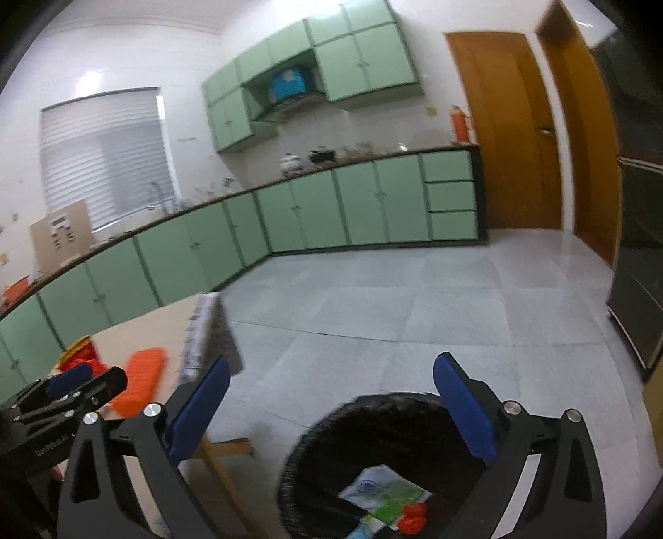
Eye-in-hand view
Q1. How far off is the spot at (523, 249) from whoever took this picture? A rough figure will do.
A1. 1.5 m

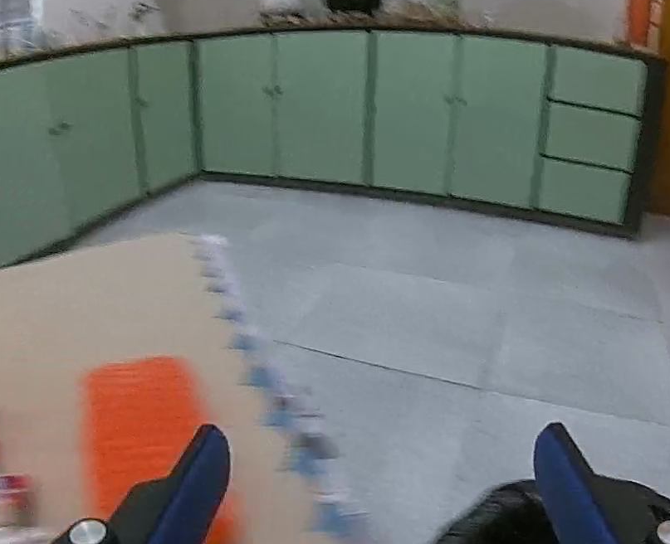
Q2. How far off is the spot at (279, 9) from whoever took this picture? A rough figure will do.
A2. 2.3 m

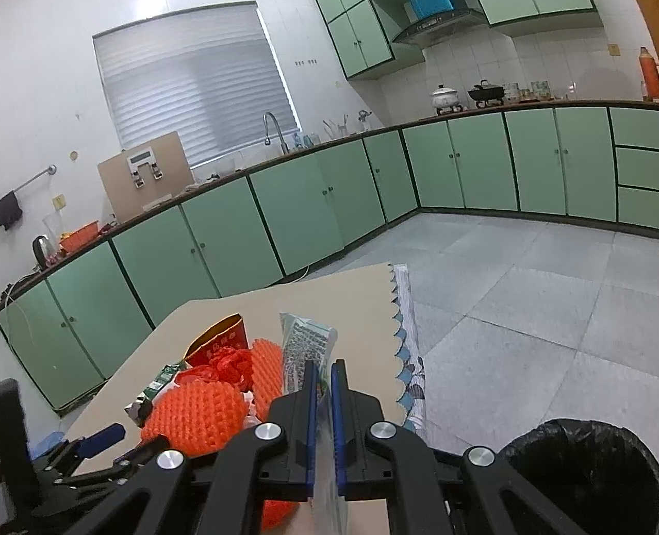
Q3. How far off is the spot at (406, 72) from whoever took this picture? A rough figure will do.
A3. 2.6 m

